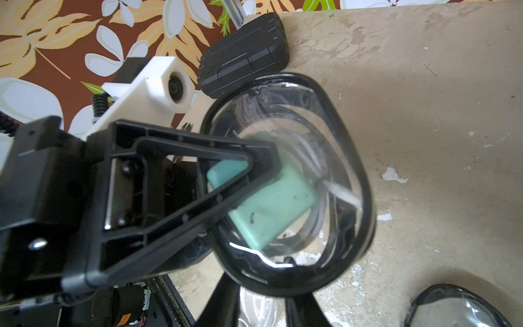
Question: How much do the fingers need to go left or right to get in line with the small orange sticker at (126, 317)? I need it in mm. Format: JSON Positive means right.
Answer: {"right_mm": -257}

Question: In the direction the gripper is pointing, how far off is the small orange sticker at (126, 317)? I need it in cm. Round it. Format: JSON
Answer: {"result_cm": 13}

